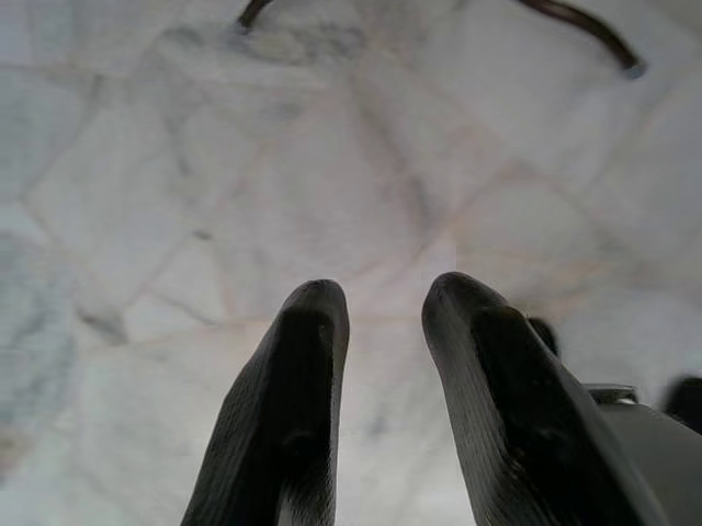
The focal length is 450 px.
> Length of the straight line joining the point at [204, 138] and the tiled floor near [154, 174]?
Approximately 11.4 cm.
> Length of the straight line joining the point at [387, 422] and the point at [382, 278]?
Approximately 20.9 cm.
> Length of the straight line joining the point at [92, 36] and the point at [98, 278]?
Approximately 47.2 cm.
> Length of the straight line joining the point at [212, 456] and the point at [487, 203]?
Approximately 65.0 cm.
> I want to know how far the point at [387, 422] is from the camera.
Roughly 64.1 cm from the viewpoint.
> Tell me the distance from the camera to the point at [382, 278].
That's 67.6 cm.
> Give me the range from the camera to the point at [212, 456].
The depth is 6.0 cm.
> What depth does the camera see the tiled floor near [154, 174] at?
80.5 cm or so.
